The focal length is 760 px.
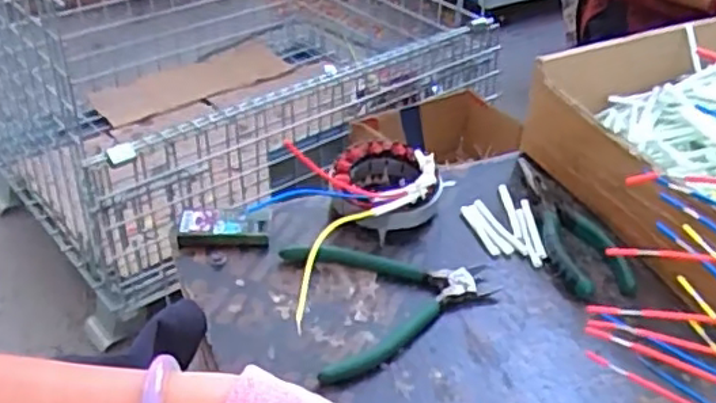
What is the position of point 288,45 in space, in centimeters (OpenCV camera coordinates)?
(-16.4, -37.0, 180.3)

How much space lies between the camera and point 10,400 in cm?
34.0

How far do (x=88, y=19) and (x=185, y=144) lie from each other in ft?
2.629

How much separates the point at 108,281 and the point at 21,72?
0.348 m

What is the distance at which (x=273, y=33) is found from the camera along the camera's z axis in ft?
5.975

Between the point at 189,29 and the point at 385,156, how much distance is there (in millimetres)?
1223

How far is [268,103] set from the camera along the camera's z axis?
1.115 meters

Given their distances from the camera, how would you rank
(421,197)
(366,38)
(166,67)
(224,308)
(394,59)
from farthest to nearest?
1. (366,38)
2. (166,67)
3. (394,59)
4. (421,197)
5. (224,308)

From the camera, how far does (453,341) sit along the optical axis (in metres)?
0.505

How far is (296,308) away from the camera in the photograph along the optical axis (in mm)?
521

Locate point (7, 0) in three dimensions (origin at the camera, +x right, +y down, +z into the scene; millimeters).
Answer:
(-515, -296, 1123)

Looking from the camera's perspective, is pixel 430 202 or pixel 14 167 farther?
pixel 14 167

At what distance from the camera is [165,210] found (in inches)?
43.24

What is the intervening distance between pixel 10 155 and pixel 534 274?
1.135 meters

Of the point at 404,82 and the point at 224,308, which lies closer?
the point at 224,308

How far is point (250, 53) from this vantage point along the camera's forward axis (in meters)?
1.769

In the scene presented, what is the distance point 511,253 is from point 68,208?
86.4 cm

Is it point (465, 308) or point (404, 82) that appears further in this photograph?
point (404, 82)

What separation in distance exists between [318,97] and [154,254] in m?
0.346

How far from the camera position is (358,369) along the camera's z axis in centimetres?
48.2

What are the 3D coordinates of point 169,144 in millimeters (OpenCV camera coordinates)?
(-262, -79, 1058)

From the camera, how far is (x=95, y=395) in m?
0.349

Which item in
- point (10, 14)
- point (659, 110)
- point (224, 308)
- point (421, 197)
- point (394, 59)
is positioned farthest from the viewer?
point (394, 59)
